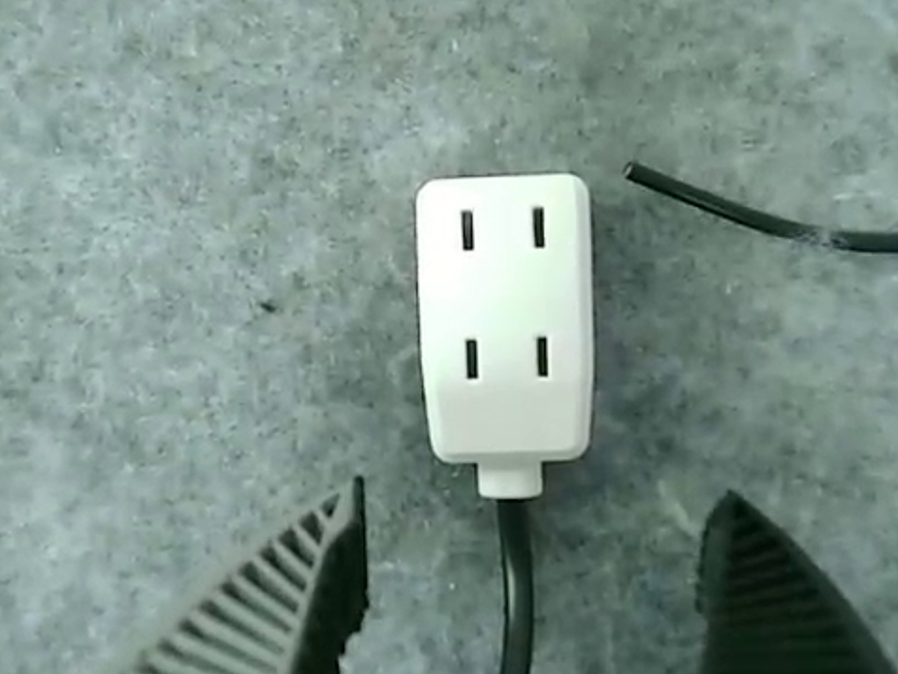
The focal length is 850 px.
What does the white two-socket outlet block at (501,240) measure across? about 1.1 in
